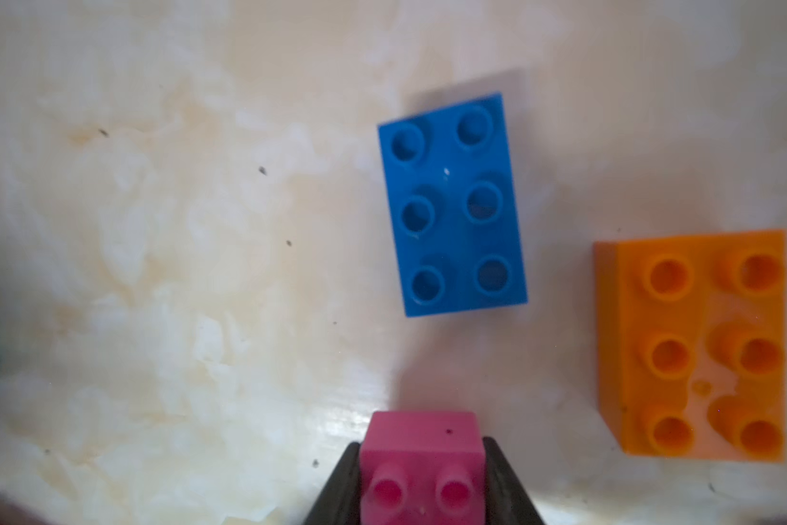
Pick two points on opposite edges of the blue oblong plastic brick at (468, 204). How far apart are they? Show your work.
Actual span: about 3.3 cm
Edge pixels: (390, 215), (515, 198)
Span in the image = sqrt((515 - 390)^2 + (215 - 198)^2) = 126 px
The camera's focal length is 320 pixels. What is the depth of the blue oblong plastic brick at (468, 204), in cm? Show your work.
Depth = focal length * actual span / span in the image = 320 * 3.3 / 126 = 8.4 cm
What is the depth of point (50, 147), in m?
0.141
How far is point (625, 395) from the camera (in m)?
0.083
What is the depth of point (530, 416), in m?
0.104
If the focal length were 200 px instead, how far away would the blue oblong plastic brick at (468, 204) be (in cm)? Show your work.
Depth = focal length * actual span / span in the image = 200 * 3.3 / 126 = 5.2 cm
